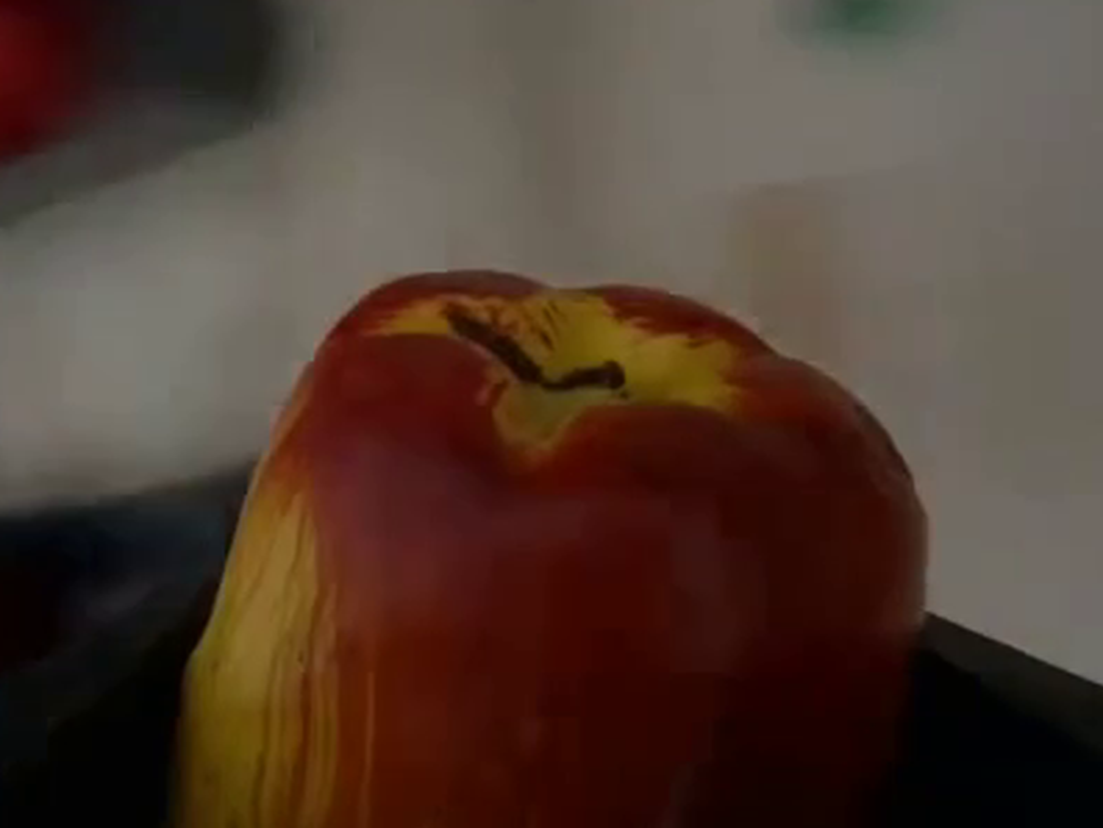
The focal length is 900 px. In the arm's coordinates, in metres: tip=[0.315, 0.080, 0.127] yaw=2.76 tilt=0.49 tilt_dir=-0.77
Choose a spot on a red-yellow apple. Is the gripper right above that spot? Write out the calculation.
Red-yellow apple: pixel (548, 629)
Spot straight below the gripper: (537, 627)
Gap right in the image ≈ 0.017 m
Gap up in the image ≈ 0.015 m
Image right, in the arm's axes = (cos(yaw), sin(yaw)) = (cos(2.76), sin(2.76)) = (-0.928, 0.372)
Image up, in the arm's axes = (-sin(yaw), cos(yaw)) = (-0.372, -0.928)
Move = gap right × image right + gap up × image up = 0.017 × (-0.928, 0.372) + 0.015 × (-0.372, -0.928) = (-0.021, -0.008) m
Target = tip + move = (0.315, 0.080) + (-0.021, -0.008) = (0.294, 0.072) m
Length of the move = √((-0.021)² + (-0.008)²) = 0.022 m
Lined up (within 0.02 m)? 0.022 ≥ 0.02, so no
